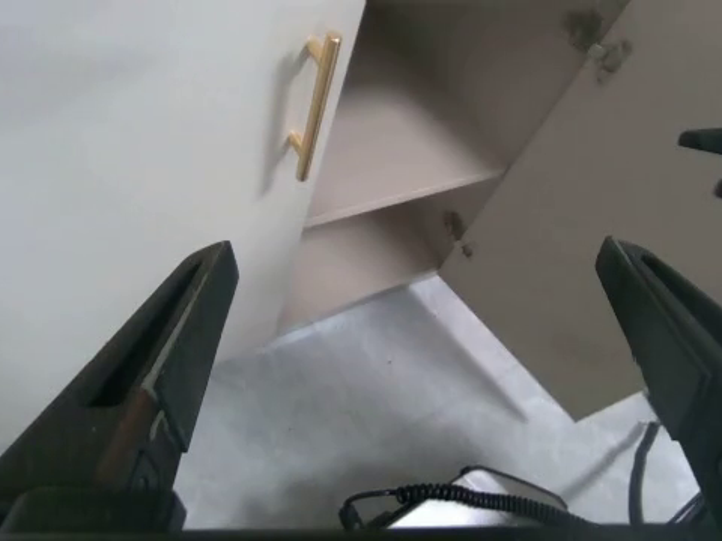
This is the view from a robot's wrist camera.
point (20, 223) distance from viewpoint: 331 mm.
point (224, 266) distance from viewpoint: 126 mm.
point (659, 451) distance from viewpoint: 1036 mm.
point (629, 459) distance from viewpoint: 1040 mm.
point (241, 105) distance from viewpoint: 350 mm.
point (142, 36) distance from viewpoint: 269 mm.
